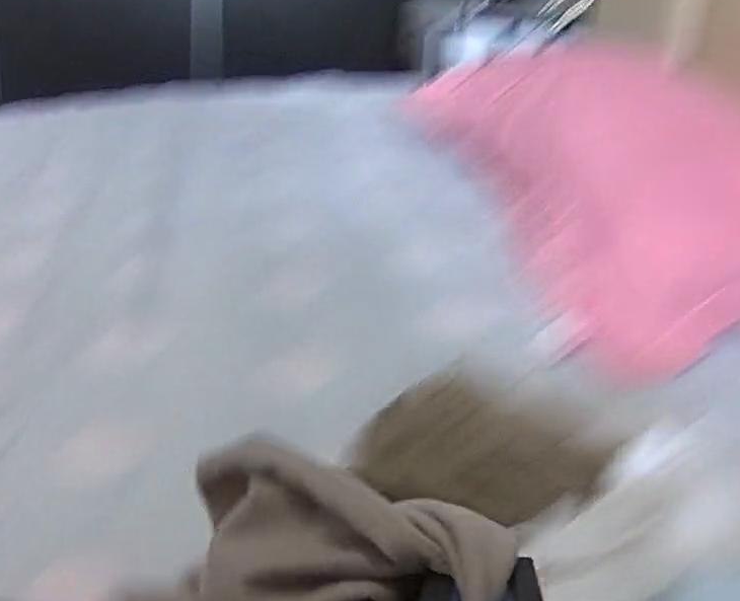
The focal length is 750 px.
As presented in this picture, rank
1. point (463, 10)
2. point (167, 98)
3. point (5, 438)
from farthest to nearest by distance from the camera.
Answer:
point (463, 10) > point (167, 98) > point (5, 438)

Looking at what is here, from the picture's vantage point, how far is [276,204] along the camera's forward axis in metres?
1.01

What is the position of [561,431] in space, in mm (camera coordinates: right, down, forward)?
(133, 91, 513)

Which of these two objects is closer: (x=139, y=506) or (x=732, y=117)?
(x=139, y=506)

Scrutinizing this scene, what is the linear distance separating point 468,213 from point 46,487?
0.66 meters

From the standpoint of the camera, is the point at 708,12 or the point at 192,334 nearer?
the point at 192,334

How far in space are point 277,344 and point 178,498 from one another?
0.706 feet

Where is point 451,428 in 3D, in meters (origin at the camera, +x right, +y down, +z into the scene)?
(0.060, 0.094, 0.553)

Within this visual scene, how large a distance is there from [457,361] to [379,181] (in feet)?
1.49

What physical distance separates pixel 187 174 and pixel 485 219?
0.45 m

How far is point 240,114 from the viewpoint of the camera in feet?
4.49

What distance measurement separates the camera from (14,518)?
514mm

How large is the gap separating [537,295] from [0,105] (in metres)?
2.21

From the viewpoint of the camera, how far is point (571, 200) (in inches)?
33.88

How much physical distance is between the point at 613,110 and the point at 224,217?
0.51 m

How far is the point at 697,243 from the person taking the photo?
0.75 meters

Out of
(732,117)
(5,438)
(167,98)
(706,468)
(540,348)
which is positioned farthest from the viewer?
(167,98)

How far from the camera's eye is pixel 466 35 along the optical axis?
170.5 centimetres

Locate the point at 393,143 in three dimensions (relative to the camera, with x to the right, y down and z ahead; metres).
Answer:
(0.035, -0.261, 1.247)

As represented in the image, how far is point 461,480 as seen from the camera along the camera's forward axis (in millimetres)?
507

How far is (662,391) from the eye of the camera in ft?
2.20

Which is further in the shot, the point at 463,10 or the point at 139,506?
the point at 463,10

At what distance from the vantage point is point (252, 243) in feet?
2.98
